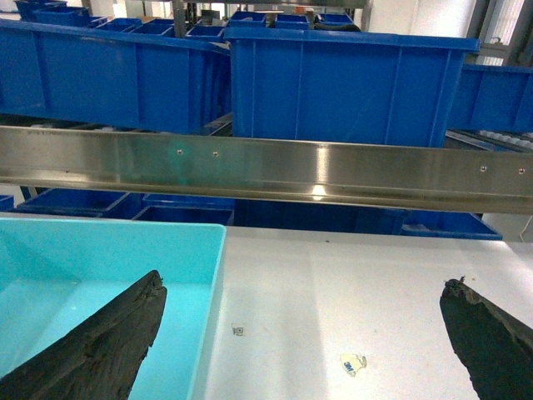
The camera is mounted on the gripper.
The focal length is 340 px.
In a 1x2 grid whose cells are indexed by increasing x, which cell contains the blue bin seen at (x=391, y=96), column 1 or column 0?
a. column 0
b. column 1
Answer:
b
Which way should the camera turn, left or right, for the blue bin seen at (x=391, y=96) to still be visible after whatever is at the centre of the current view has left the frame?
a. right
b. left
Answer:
a
